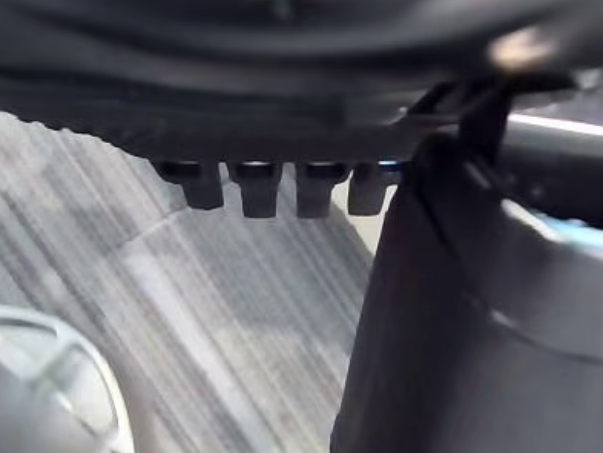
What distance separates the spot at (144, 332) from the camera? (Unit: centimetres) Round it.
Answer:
Around 54 centimetres.
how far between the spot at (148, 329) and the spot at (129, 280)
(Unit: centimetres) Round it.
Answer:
Around 6 centimetres.
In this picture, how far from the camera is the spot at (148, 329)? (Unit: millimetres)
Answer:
Around 544 millimetres.
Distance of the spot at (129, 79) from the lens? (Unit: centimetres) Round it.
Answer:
Around 6 centimetres.
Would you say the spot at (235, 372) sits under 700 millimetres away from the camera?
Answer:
Yes.
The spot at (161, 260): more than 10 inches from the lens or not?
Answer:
Yes.
